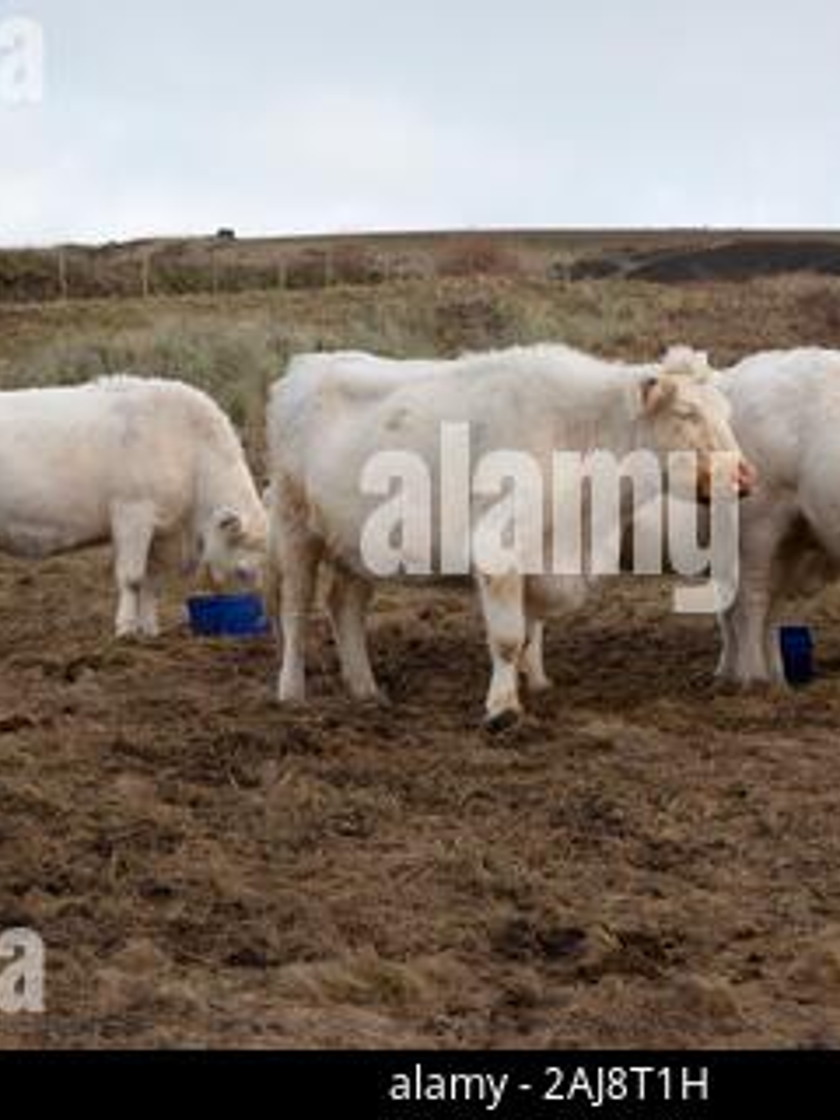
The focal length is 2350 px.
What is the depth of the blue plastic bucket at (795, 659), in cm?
1291.4
